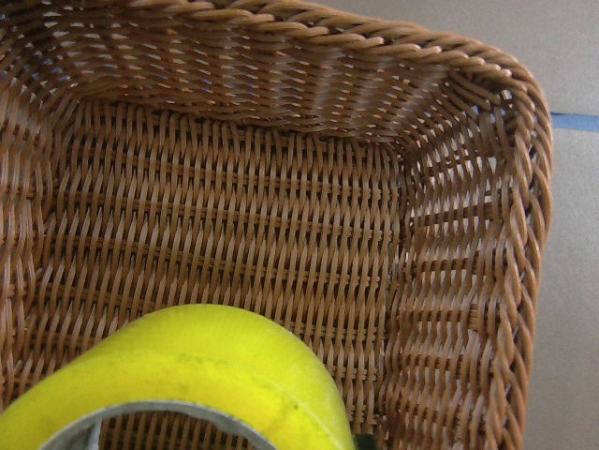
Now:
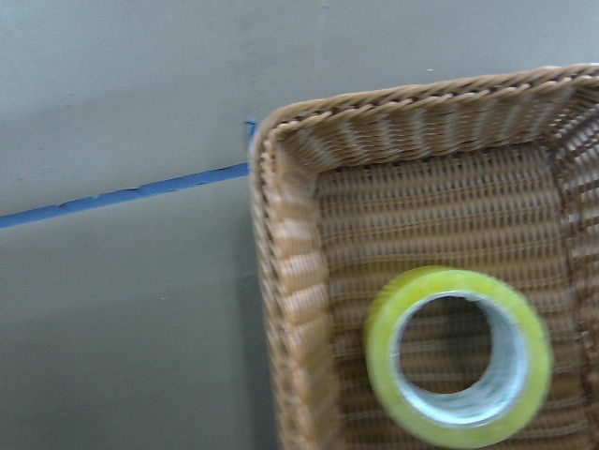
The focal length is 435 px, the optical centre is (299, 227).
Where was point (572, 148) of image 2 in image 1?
[429, 164]
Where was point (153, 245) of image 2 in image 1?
out of view
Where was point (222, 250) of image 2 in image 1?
out of view
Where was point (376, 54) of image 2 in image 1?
out of view
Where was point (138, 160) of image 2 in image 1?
out of view
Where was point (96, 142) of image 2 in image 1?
out of view
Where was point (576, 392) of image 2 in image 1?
out of view
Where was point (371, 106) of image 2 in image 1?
out of view
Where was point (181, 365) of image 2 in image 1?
out of view
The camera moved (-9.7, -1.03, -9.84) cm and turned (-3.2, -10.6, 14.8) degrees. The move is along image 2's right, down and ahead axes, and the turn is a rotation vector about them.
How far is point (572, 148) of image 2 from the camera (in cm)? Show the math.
Match in image 1: (429, 164)
Lens distortion: small
With the camera's turn undone = (429, 164) rotated by (3.2, 10.6, -14.8) degrees = (498, 89)
Disparity in x = 498 - 572 = -74 px
Pixels from centre = 498 - 299 = 199 px
Depth = (focal length * move right - pixels from centre * move ahead) / disparity = (435 * (-9.7) - 199 * (-9.84)) / (-74) = (-4219.5 - (-1958.16)) / (-74) = -2261.34 / (-74) = 30.6 cm
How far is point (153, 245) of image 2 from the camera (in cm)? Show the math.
Match in image 1: out of view, so can't triangulate
Estimated depth ~ 34.8 cm
